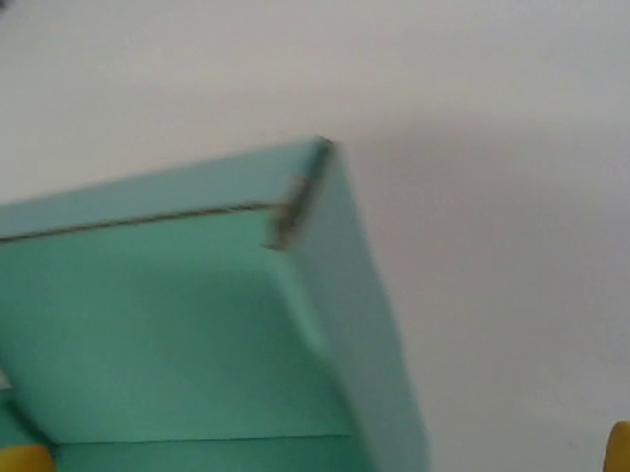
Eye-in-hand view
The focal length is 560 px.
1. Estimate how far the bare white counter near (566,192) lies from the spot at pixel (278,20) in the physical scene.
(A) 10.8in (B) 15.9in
A
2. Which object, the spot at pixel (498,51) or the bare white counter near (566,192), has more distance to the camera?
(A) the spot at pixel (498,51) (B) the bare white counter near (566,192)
A
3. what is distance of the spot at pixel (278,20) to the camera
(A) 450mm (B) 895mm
A
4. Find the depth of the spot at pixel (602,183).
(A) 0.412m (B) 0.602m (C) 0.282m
C
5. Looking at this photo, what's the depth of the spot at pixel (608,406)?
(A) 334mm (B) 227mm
B
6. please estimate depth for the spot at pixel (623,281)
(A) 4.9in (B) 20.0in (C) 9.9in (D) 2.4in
C
